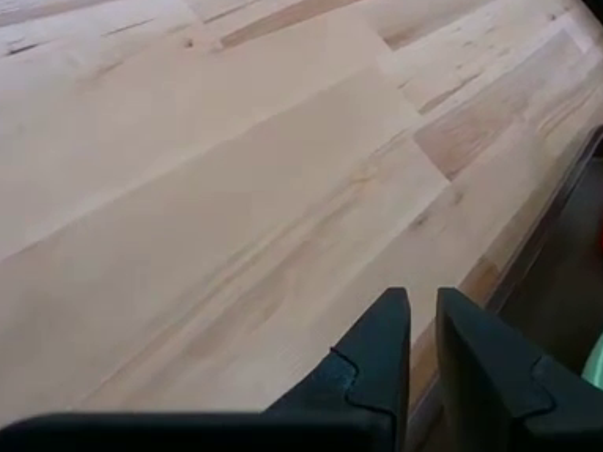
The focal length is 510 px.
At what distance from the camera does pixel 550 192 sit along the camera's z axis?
34.6 centimetres

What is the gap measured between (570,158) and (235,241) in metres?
0.287

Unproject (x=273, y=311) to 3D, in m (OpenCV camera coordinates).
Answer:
(-0.012, 0.037, 0.226)

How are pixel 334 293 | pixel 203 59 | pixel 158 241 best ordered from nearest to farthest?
pixel 158 241 → pixel 334 293 → pixel 203 59

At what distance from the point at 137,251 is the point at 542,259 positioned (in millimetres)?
238

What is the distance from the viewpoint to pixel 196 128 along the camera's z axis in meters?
0.251

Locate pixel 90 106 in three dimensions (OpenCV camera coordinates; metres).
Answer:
(-0.089, -0.051, 0.234)

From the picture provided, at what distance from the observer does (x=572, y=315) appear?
0.297m

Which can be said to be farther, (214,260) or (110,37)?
(110,37)

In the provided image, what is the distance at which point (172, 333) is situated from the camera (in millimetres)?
206

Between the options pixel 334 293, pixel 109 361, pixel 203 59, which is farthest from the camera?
pixel 203 59

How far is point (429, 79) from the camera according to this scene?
34.3 cm

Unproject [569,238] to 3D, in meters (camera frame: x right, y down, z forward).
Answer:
(0.184, 0.009, 0.328)

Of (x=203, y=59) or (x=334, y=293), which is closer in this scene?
(x=334, y=293)

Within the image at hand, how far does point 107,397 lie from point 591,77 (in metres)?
0.477

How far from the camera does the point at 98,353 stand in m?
0.194

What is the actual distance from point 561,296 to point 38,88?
297 millimetres

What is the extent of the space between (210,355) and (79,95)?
0.408 feet

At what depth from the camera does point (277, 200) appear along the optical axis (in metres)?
0.251

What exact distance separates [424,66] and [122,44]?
19.3 centimetres

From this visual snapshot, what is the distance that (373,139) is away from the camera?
0.296 m

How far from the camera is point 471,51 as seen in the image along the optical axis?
1.251 feet

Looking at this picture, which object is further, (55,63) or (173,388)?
(55,63)
